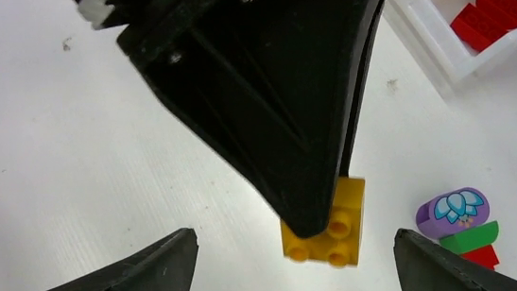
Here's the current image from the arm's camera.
[request] State which side of the image the green brick located at [473, 238] should be moved toward to align with the gripper.
[reply] left
[request] For the green brick located at [473, 238], the stationary target, which direction must the yellow brick located at [336, 247] be moved horizontally in the image?
[reply] right
[request] Is the yellow brick located at [336, 247] farther from or closer to the camera than the green brick located at [473, 238]? State which.
[reply] closer
